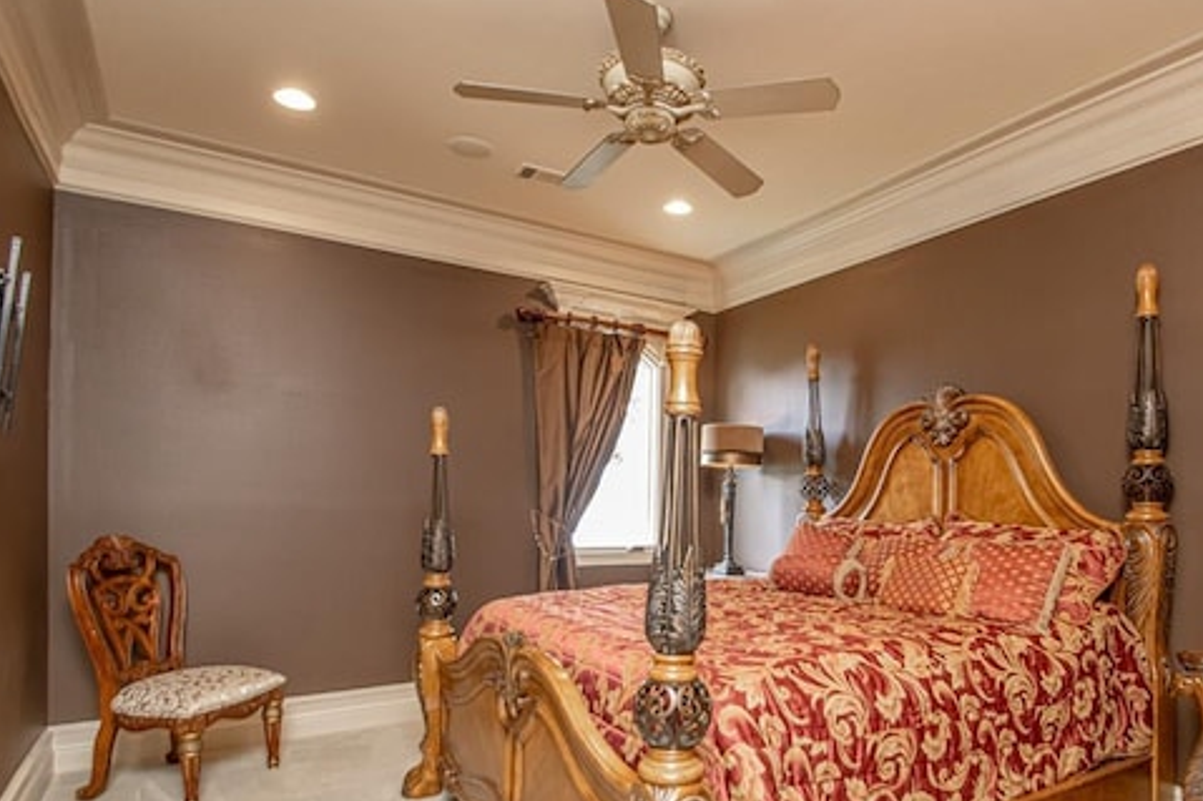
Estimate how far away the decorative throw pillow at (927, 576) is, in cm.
307.8
